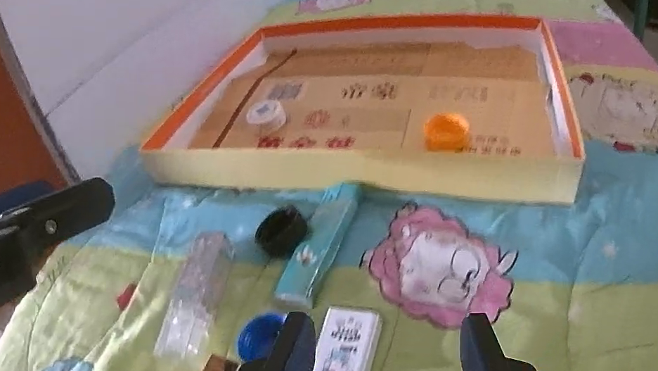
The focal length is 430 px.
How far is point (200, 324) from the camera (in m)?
0.196
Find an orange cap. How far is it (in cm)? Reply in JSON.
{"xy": [447, 131], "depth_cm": 29.5}
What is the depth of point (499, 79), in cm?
34.2
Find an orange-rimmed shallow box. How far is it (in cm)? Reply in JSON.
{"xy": [311, 105], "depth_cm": 33.8}
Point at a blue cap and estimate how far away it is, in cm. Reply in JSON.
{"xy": [256, 340], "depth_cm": 19.2}
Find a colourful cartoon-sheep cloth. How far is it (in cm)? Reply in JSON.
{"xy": [646, 299], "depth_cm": 18.7}
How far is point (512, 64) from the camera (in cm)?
36.0
